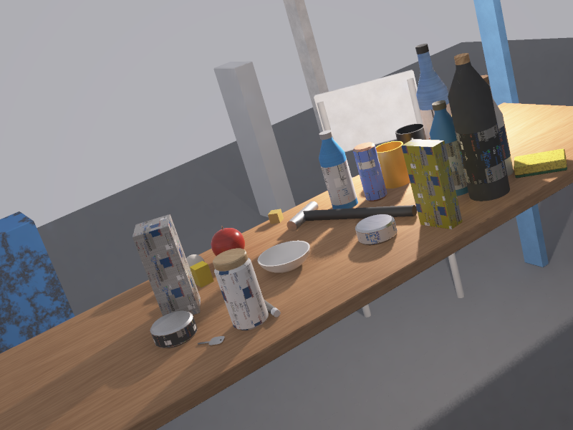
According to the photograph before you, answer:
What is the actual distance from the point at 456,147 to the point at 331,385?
4.345 ft

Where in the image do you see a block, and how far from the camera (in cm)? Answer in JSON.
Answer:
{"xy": [201, 274], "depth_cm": 166.0}

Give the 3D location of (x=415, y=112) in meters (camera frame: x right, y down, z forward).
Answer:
(0.534, -0.421, 3.195)

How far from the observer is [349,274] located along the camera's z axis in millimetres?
1519

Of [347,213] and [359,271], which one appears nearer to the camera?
[359,271]

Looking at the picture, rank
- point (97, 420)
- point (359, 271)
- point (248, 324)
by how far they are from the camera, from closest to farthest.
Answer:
point (97, 420) → point (248, 324) → point (359, 271)

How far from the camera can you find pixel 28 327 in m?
2.781

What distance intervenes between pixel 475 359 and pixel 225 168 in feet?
11.356

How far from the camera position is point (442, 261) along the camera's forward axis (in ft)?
11.165

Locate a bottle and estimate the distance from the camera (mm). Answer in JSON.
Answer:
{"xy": [477, 132], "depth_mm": 1607}

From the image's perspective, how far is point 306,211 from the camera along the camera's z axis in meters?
1.844

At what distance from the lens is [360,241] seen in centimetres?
163.1

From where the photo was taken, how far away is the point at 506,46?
9.214 ft

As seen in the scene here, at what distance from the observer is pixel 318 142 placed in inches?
226.12

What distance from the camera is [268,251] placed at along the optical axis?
1671 millimetres

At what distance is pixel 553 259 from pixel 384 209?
1.682 metres

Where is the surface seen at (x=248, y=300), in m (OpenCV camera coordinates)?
(-0.069, 0.155, 1.400)

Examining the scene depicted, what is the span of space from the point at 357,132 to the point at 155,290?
1.888m

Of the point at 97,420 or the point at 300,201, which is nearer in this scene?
the point at 97,420
